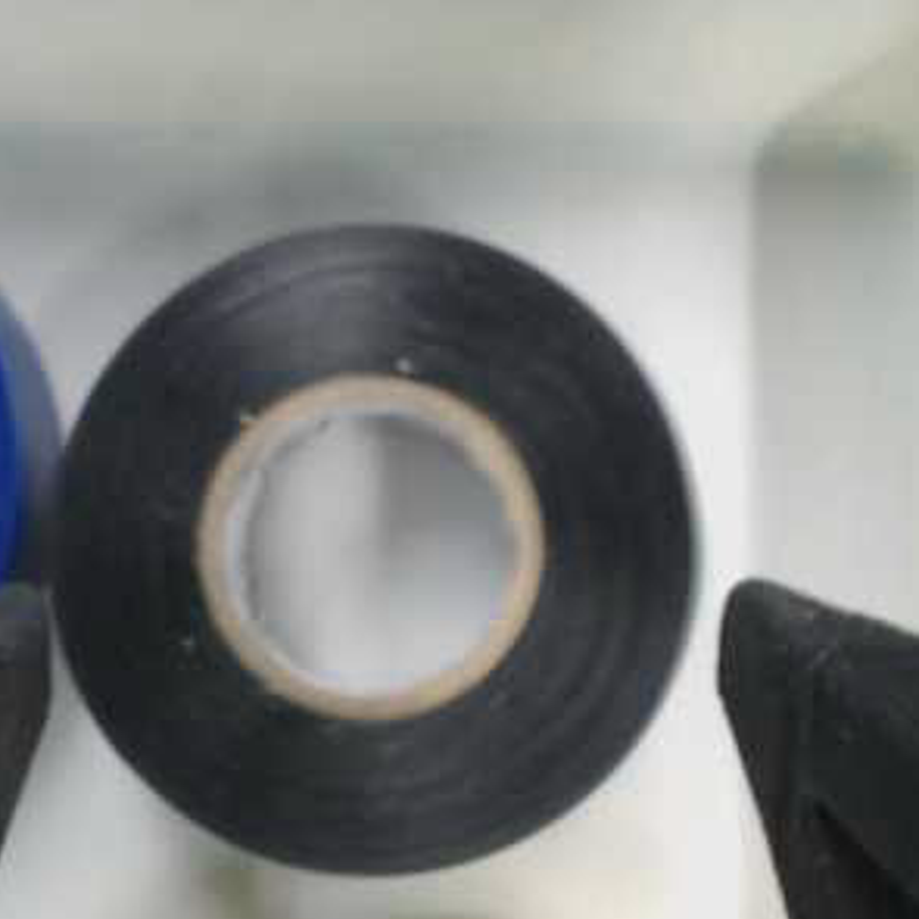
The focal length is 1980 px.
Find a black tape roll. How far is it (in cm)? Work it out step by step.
Location: (390, 313)
Edges: (375, 228), (375, 870)
Apparent size = 870 - 228 = 642 px
Real size ≈ 6.7 cm
Depth = focal length × real size / apparent size = 1980 × 6.7 / 642 = 20.7 cm
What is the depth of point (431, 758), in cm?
20.7
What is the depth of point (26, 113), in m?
0.233
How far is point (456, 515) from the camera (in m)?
0.231
